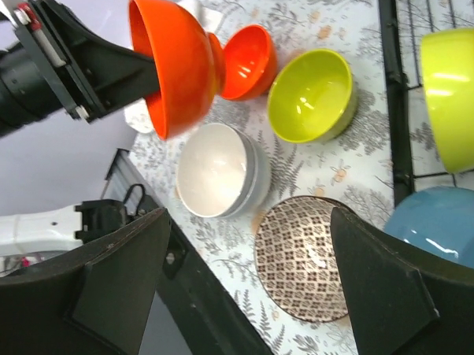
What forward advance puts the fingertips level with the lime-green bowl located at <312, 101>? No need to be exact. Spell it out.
ten inches
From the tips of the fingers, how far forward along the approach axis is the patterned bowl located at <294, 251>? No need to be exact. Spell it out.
three inches
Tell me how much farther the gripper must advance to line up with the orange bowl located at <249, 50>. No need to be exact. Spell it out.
fourteen inches
